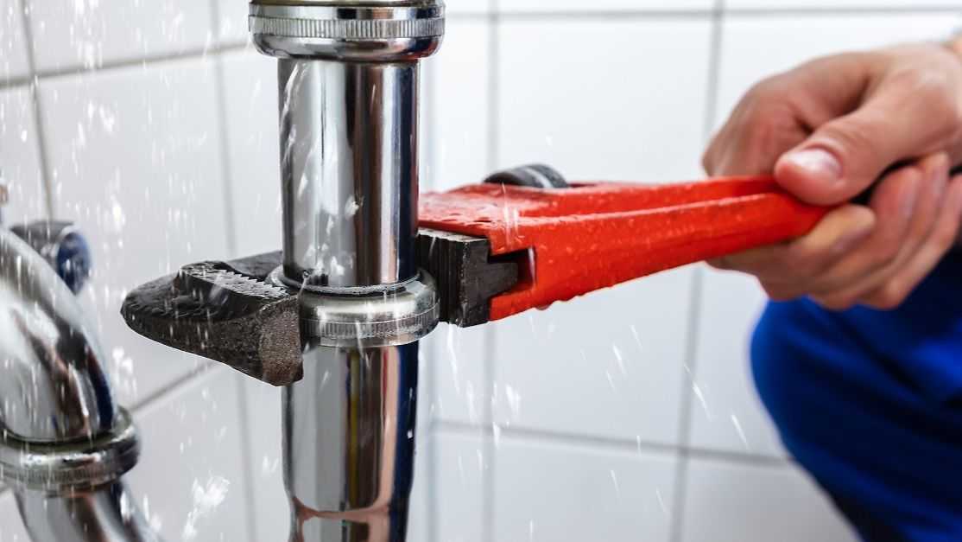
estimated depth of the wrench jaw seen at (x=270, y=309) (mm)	317
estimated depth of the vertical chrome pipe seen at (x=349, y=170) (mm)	328
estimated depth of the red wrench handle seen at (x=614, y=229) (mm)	401
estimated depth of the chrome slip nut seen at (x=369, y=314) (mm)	333
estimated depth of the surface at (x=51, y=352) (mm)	342
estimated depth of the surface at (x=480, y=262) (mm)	360
